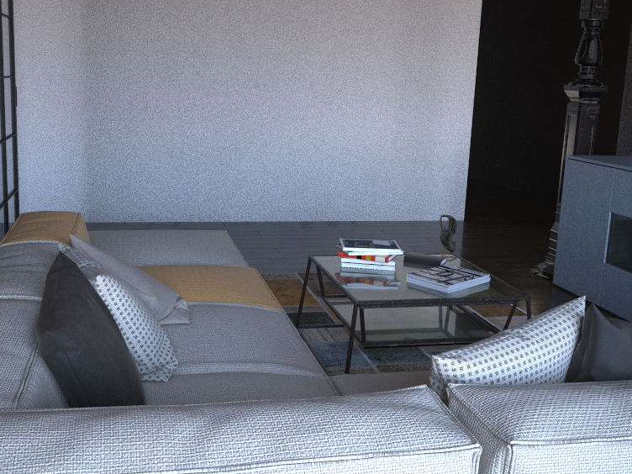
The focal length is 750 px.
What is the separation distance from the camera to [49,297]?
6.00ft

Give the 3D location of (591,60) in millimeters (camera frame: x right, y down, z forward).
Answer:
(1748, -1126, 4791)

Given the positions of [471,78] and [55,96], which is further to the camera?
[471,78]

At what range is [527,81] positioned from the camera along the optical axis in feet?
28.7

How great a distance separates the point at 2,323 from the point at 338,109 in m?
4.94

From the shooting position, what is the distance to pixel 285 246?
5597mm

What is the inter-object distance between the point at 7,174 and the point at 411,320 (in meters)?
2.70

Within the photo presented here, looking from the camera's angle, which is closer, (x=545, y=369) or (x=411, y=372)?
(x=545, y=369)

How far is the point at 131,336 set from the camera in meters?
2.06

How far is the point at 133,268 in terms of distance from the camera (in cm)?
253

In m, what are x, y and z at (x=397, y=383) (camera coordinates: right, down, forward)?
(0.24, 0.43, 2.23)

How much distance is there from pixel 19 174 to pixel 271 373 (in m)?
4.41

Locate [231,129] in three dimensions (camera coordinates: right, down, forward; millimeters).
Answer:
(-716, -907, 6261)

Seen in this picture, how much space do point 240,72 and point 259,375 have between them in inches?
173

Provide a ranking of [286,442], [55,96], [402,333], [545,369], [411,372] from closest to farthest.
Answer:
[286,442] → [545,369] → [411,372] → [402,333] → [55,96]

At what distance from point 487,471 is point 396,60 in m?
5.48

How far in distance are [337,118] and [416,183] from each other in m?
0.96

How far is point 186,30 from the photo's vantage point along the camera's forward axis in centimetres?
599

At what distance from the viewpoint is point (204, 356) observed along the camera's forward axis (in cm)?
227

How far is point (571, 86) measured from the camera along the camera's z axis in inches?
192

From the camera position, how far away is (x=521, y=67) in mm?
8858

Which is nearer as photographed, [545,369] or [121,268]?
[545,369]

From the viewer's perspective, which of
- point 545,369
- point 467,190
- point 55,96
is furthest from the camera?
point 467,190
